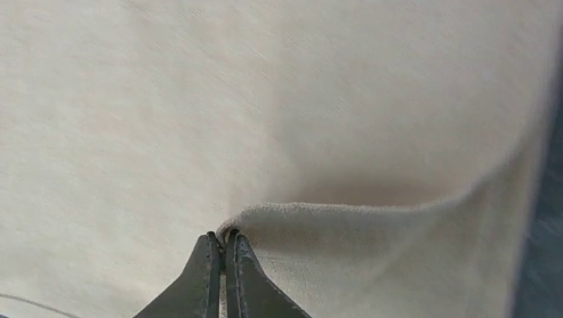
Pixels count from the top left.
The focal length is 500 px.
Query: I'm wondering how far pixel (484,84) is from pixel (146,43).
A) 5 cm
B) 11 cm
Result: B
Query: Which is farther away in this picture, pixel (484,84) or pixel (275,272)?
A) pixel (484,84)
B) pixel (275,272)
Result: B
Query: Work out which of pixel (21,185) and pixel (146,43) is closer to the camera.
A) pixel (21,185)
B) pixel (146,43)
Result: B
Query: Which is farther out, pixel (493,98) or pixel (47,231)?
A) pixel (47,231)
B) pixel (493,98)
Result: A
